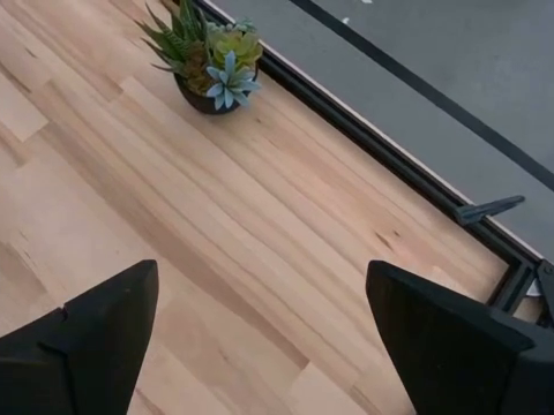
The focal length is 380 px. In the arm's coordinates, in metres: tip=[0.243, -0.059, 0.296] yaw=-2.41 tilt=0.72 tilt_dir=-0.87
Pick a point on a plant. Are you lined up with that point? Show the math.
Plant: pixel (236, 82)
Where the gripper would land if lowered vertically: (231, 333)
Offset right in the picture ~ 0.002 m
Offset up in the picture ~ 0.258 m
Picture right, in the arm's axes = (cos(yaw), sin(yaw)) = (cos(-2.41), sin(-2.41)) = (-0.744, -0.668)
Picture up, in the arm's axes = (-sin(yaw), cos(yaw)) = (0.668, -0.744)
Move = offset right * picture right + offset up * picture up = 0.002 * (-0.744, -0.668) + 0.258 * (0.668, -0.744) = (0.171, -0.193) m
New position = tip + move = (0.243, -0.059) + (0.171, -0.193) = (0.414, -0.252) m
Length of the move = sqrt(0.171**2 + (-0.193)**2) = 0.258 m
Lined up (within 0.02 m)? 0.258 >= 0.02, so no
